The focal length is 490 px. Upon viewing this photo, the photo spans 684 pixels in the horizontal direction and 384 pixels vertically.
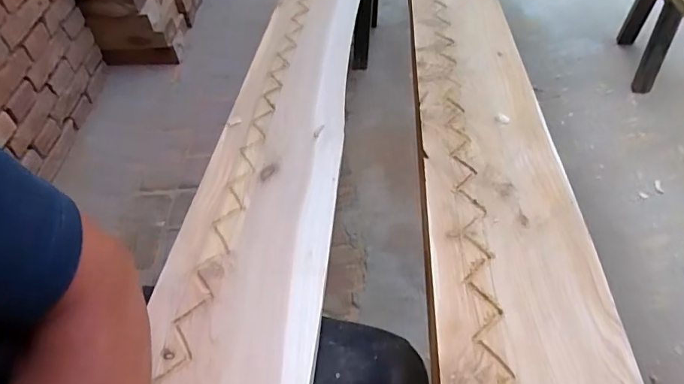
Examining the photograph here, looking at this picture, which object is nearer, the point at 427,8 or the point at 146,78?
the point at 427,8

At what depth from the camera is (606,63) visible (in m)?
1.59

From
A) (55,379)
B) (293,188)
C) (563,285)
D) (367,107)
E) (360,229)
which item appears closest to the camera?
(55,379)

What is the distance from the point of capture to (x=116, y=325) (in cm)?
29.4

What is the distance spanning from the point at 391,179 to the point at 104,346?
1.02 meters

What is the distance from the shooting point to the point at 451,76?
0.57 meters

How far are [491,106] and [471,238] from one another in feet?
0.58

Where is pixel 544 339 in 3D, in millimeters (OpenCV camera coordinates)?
(140, 102, 362)

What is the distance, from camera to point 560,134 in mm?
1351

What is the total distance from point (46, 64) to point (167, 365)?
1229mm

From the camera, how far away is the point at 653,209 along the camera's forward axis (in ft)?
3.91

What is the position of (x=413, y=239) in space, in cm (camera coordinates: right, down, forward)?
(15.8, 10.4, 113.0)

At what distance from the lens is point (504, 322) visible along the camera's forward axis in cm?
37.2

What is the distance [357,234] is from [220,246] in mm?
762

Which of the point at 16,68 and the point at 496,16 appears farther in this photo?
the point at 16,68

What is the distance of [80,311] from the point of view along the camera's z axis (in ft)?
0.93

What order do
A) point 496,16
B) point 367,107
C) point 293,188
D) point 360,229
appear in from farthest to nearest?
point 367,107 → point 360,229 → point 496,16 → point 293,188

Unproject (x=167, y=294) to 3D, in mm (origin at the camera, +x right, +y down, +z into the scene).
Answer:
(-135, 78, 378)

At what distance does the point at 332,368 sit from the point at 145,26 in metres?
1.43

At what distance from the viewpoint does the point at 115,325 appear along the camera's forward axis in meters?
0.29

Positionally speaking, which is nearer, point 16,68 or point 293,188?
point 293,188

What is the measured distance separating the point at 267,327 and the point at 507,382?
16.9cm

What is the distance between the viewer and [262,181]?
0.46 metres
